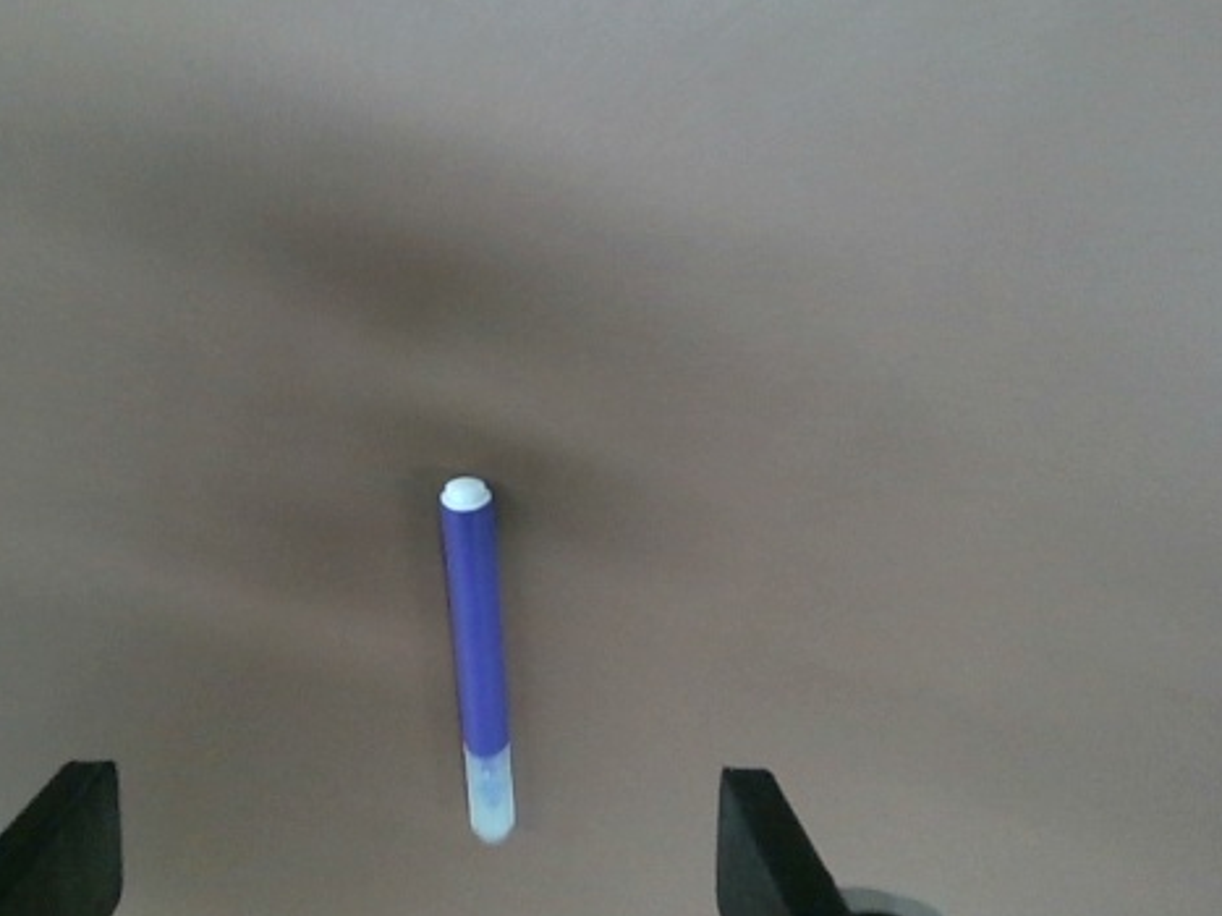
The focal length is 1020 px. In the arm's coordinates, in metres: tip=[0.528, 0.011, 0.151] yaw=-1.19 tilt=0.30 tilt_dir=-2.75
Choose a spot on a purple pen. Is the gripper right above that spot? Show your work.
Purple pen: at (469, 514)
Spot straight below the gripper: (447, 428)
Error right in the picture ≈ 0.006 m
Error up in the picture ≈ -0.023 m
Picture right, in the arm's axes = (cos(yaw), sin(yaw)) = (cos(-1.19), sin(-1.19)) = (0.372, -0.928)
Picture up, in the arm's axes = (-sin(yaw), cos(yaw)) = (0.928, 0.372)
Move = error right × picture right + error up × picture up = 0.006 × (0.372, -0.928) + (-0.023) × (0.928, 0.372) = (-0.019, -0.014) m
Goal = tip + move = (0.528, 0.011) + (-0.019, -0.014) = (0.509, -0.003) m
Length of the move = √((-0.019)² + (-0.014)²) = 0.024 m
Lined up (within 0.02 m)? 0.024 ≥ 0.02, so no
